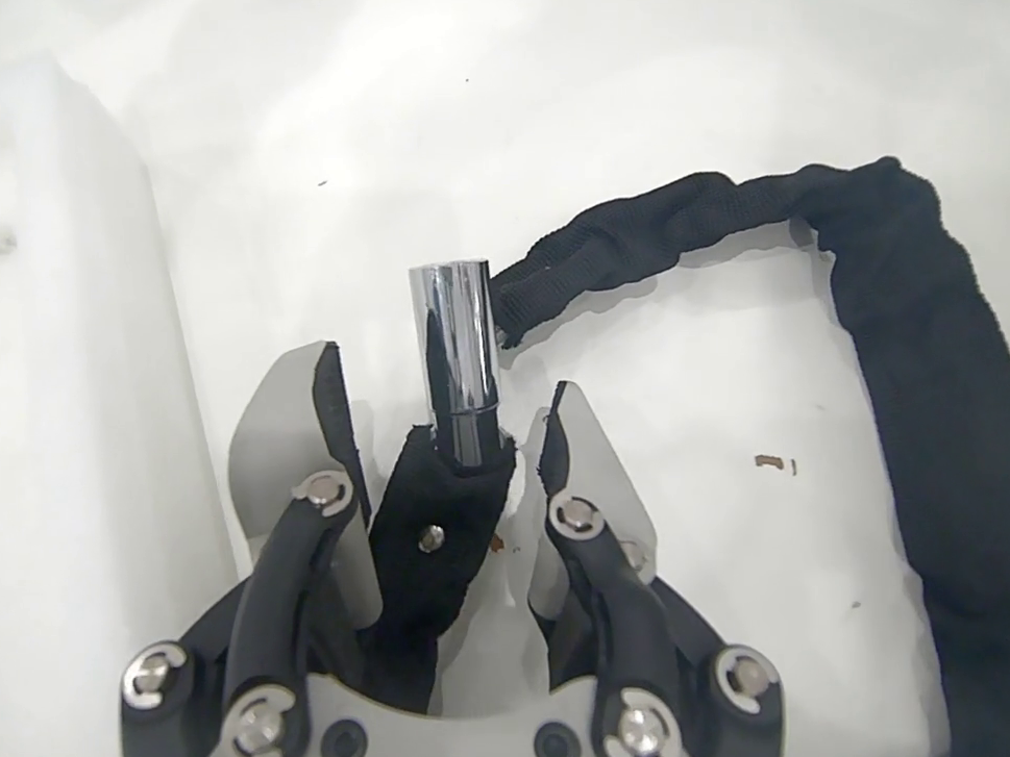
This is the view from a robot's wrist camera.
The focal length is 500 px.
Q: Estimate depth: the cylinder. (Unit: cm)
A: 11.6
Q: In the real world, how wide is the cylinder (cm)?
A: 1.8
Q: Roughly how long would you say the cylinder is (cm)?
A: 4.9
